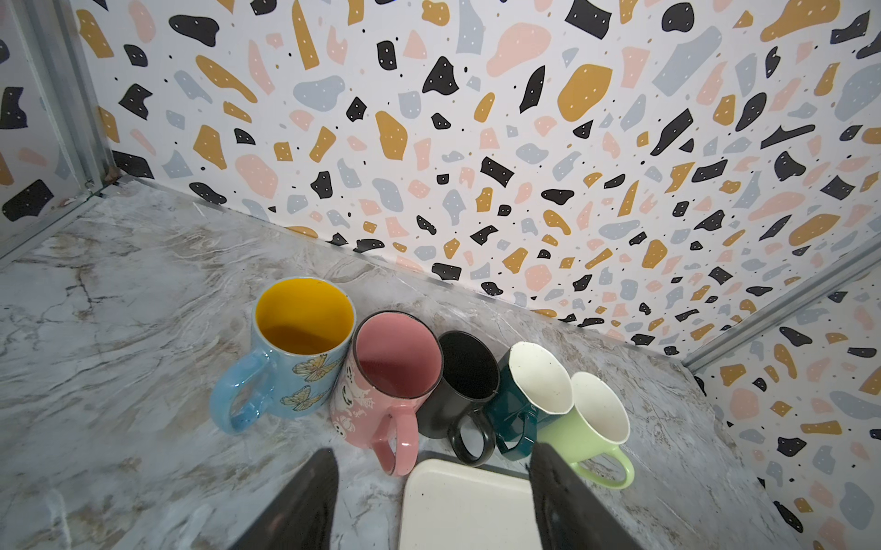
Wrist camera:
### If the green mug at (579, 432) drifted to the left in the image and the butterfly mug at (304, 312) didn't move, would the two get closer horizontally?
a) yes b) no
a) yes

### If a person looks straight into the lens, is the butterfly mug at (304, 312) on their right side relative to the black mug at (466, 399)?
a) yes b) no
a) yes

### Which way should I push the pink mug at (393, 369) to get it closer to the green mug at (579, 432): left or right, from the camera's view?
a) right b) left
a) right

### Which way, right or left, would I slide the gripper in a photo edit to move it toward the pink mug at (393, 369)?
a) right b) left
b) left

